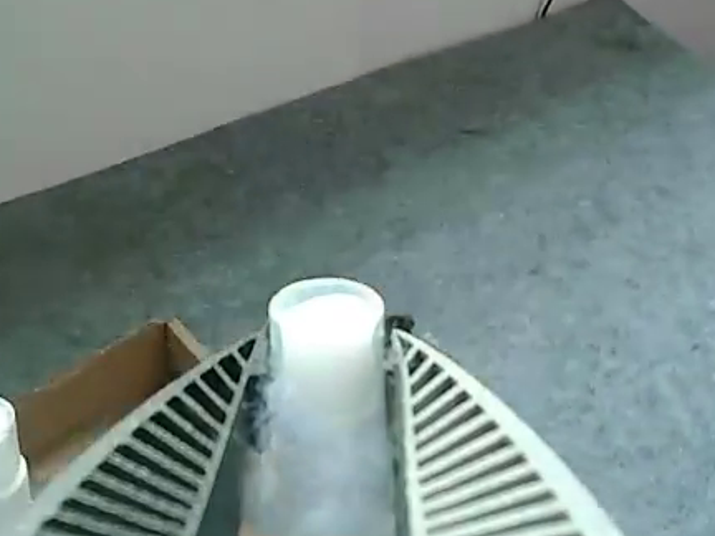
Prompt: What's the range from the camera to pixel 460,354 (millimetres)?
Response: about 414 millimetres

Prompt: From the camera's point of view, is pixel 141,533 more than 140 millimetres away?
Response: no

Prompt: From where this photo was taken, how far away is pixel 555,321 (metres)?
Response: about 0.435 metres

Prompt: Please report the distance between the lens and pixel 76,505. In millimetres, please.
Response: about 90 millimetres

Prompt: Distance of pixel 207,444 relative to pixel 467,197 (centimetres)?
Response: about 41.2 centimetres

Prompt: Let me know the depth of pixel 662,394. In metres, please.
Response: about 0.408 metres

